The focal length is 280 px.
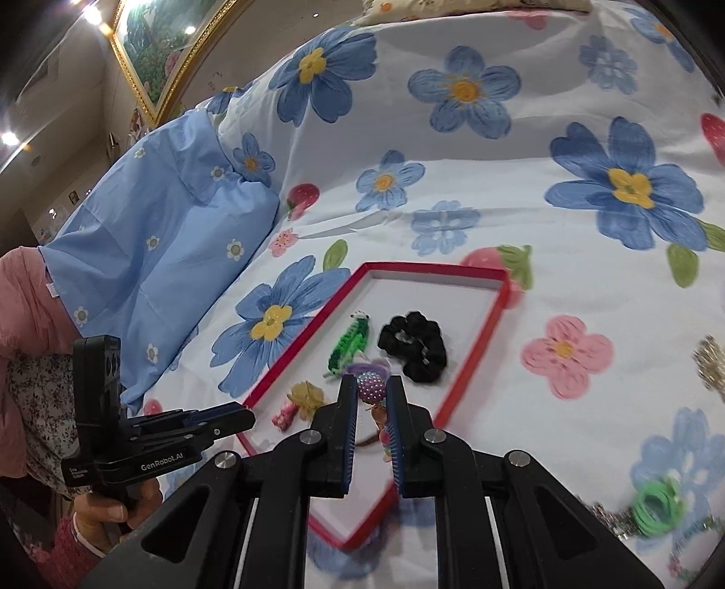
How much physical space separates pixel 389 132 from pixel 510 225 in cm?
28.2

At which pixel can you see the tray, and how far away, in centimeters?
(480, 349), 22.8 centimeters

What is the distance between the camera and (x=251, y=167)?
2.138ft

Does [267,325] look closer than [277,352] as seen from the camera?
No

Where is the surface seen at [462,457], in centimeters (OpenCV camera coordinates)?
(2.5, 4.0, 6.5)

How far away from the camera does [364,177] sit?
514 mm

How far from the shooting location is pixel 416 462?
6.9cm

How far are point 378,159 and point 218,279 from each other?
1.458ft

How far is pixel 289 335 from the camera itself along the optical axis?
39.2 cm

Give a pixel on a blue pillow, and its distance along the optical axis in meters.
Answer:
(154,254), 0.606 meters

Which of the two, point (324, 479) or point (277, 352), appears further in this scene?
point (277, 352)

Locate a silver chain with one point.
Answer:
(610, 517)

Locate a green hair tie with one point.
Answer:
[657,503]

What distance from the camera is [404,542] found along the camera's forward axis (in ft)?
0.473

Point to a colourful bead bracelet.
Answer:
(370,386)

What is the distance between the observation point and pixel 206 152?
2.107 feet

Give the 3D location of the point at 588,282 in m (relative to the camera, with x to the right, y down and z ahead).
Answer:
(0.222, -0.029, 0.216)

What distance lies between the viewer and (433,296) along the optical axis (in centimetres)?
32.4

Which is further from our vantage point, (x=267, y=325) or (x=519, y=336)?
(x=267, y=325)

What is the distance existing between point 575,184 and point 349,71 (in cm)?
42.3

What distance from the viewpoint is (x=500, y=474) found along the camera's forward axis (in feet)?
0.202

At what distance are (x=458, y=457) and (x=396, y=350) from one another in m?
0.207
